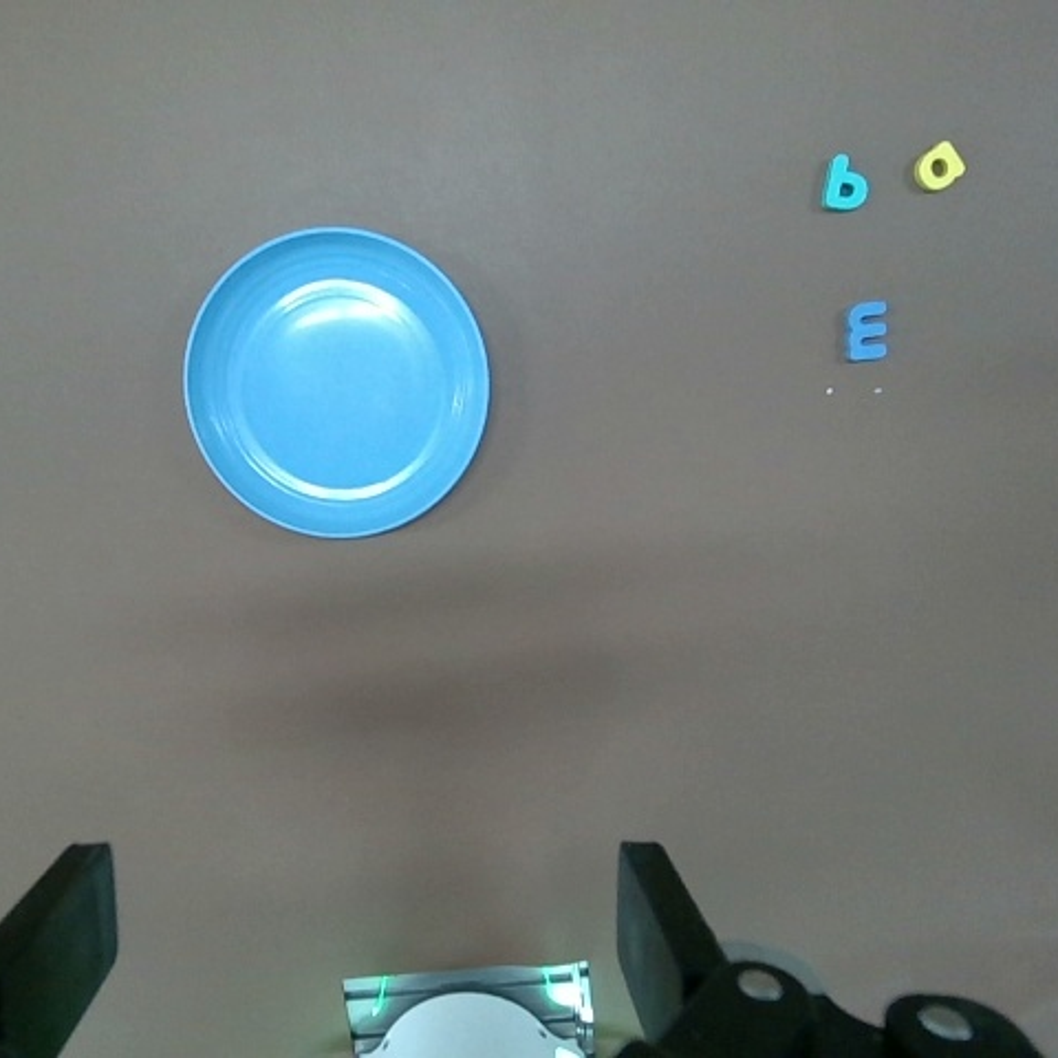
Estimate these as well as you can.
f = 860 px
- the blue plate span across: 197 mm
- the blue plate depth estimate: 568 mm
